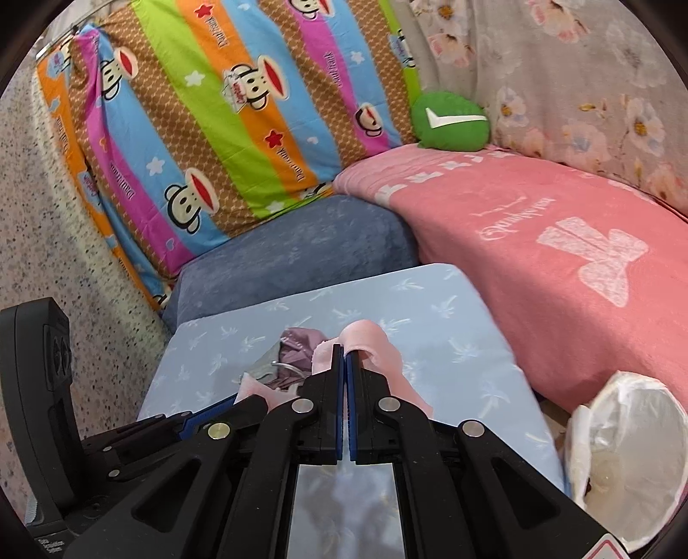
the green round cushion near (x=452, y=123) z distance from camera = 90.8 cm
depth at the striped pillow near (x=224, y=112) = 65.6 cm
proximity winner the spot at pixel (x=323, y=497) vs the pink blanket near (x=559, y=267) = the spot at pixel (x=323, y=497)
